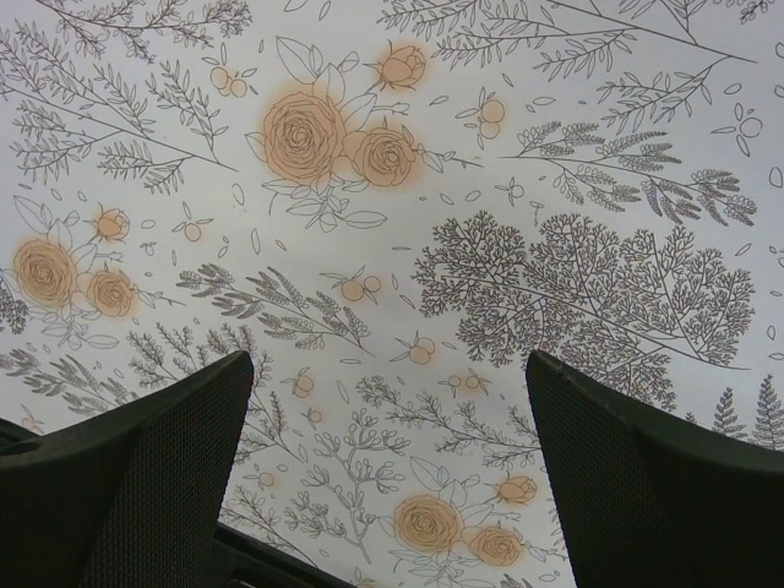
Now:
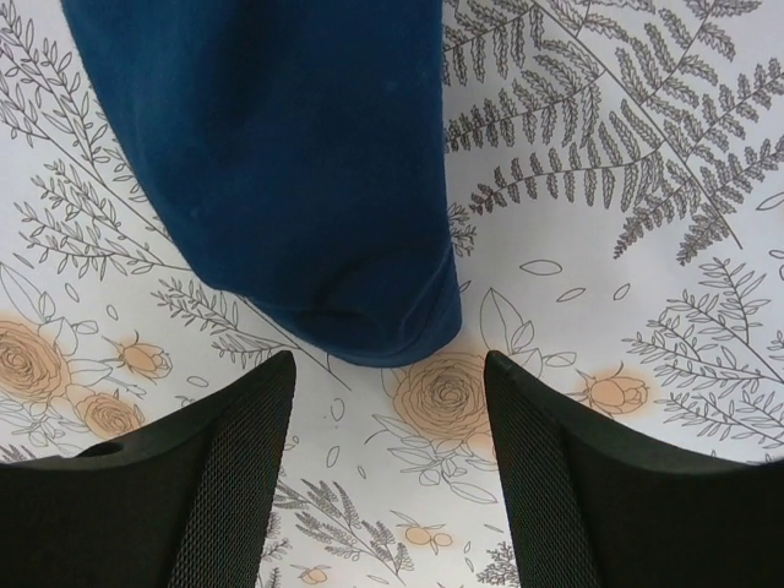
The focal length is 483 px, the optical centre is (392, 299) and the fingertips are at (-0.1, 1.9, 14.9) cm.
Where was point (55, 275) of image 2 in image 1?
[44, 186]
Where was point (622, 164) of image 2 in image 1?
out of view
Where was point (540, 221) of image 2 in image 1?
out of view
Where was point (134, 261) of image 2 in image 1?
[80, 147]
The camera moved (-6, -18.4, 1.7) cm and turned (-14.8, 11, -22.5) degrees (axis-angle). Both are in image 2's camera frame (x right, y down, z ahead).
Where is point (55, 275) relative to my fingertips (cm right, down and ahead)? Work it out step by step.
Match in image 1: (44, 186)
Lens distortion: small
With the camera's turn undone = (44, 186) rotated by (14.8, -11, 22.5) degrees = (-66, -194)
Shift in y = -194 − 275 = -469 px
Pixels from centre = -194 − 299 = -493 px
Depth = (focal length × move down − pixels from centre × move ahead) ÷ shift = (483 × (-18.4) − (-493) × 1.7) ÷ (-469) = (-8887.2 − (-838.1)) ÷ (-469) = -8049.1 ÷ (-469) = 17.2 cm
Right of the camera ≈ -12.2 cm
Down from the camera ≈ -0.9 cm
From the fingertips = (right, down, depth) − fingertips = (-12.2, -0.9, 17.2) − (-0.1, 1.9, 14.9) = (-12.1, -2.8, 2.3) cm
Between the fingers? no
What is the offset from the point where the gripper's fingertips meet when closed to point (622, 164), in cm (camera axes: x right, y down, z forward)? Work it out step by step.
Match in image 1: out of view, so can't triangulate
Depth by eye ≈ 13.1 cm
Right of the camera = (x − centre x) × depth ÷ focal length = (622 − 392) × 13.1 ÷ 483 = 6.2 cm
Down from the camera = (y − centre y) × depth ÷ focal length = (164 − 299) × 13.1 ÷ 483 = -3.7 cm
From the fingertips = (right, down, depth) − fingertips = (6.2, -3.7, 13.1) − (-0.1, 1.9, 14.9) = (6.3, -5.6, -1.8) cm
Between the fingers? no
